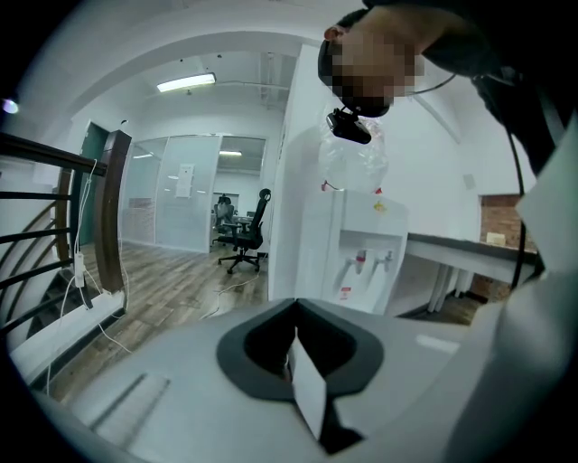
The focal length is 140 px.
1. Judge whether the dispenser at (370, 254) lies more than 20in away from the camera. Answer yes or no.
No.
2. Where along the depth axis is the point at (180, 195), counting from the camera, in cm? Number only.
206.4
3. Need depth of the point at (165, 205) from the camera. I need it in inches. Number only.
79.5
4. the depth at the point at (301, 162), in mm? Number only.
577
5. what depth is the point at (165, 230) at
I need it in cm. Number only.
205.3
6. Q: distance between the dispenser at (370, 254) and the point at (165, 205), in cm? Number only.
312.6
